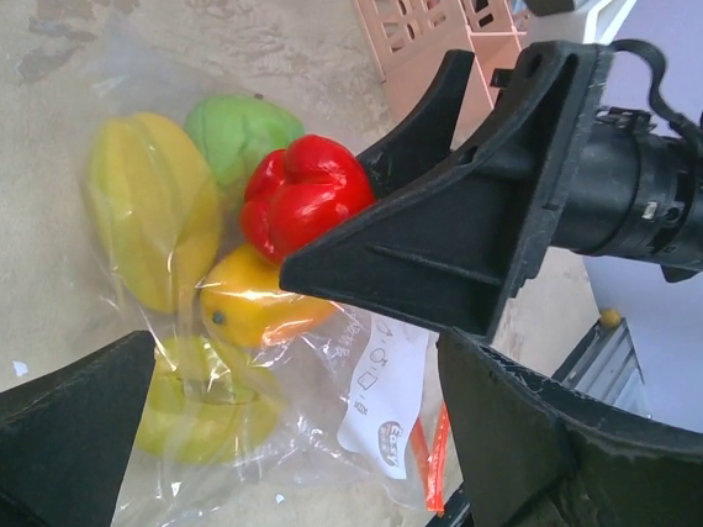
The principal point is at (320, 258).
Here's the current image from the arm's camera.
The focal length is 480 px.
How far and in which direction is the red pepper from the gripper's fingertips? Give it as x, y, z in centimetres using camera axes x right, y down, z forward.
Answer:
(0.3, -5.4, 5.0)
